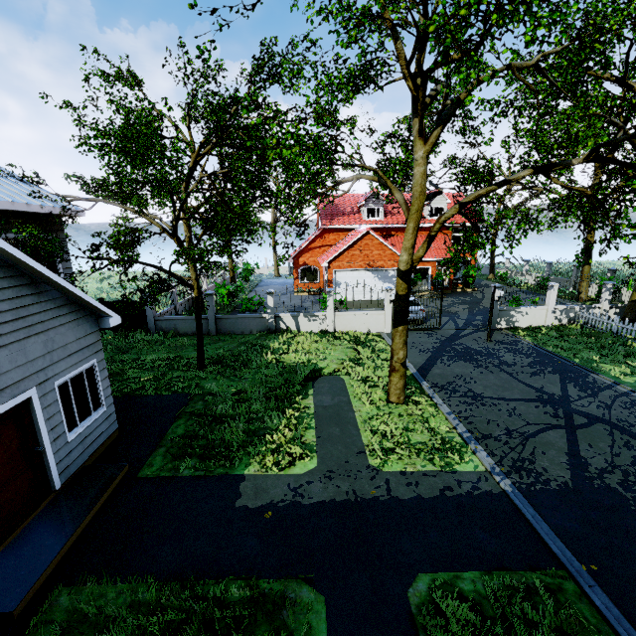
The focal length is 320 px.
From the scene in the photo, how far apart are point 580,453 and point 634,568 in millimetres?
3161

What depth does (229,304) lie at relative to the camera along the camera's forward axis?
24.6 m

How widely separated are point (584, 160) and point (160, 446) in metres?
12.3

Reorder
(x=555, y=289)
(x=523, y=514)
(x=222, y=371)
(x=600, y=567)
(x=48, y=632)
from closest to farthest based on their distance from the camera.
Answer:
1. (x=48, y=632)
2. (x=600, y=567)
3. (x=523, y=514)
4. (x=222, y=371)
5. (x=555, y=289)

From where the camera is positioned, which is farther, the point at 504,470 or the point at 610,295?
the point at 610,295

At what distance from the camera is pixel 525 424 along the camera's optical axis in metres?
9.24

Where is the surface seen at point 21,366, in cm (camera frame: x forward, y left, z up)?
(576, 537, -87)

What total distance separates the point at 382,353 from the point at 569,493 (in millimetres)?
8582

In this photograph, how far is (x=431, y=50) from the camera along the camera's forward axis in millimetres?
6215

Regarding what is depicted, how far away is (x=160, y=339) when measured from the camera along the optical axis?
54.2 feet

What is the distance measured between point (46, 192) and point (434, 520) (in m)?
14.4

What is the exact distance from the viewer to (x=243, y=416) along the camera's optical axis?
9.40 metres

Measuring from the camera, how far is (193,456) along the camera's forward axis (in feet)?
25.6

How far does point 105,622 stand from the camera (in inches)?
175

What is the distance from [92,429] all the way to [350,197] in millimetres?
31318

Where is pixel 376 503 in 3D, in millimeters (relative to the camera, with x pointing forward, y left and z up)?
(6477, -1184, -3775)

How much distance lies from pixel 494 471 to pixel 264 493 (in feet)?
17.3

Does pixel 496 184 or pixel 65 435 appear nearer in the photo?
pixel 65 435

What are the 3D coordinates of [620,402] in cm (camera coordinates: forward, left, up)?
(1034, -984, -276)

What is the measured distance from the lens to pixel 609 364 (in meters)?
13.3

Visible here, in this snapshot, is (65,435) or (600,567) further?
(65,435)

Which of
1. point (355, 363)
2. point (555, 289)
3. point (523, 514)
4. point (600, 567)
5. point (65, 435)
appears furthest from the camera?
point (555, 289)

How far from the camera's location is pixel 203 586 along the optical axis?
15.5 feet
